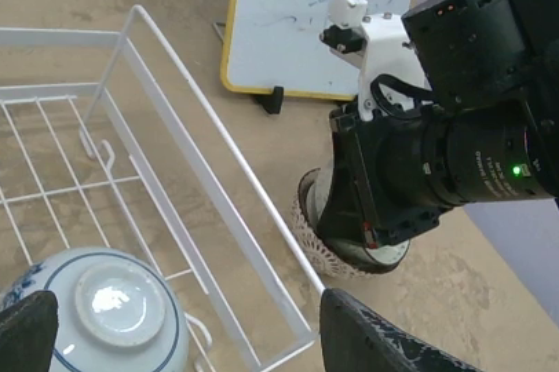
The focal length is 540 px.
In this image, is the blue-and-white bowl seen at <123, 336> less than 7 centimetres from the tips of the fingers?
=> nope
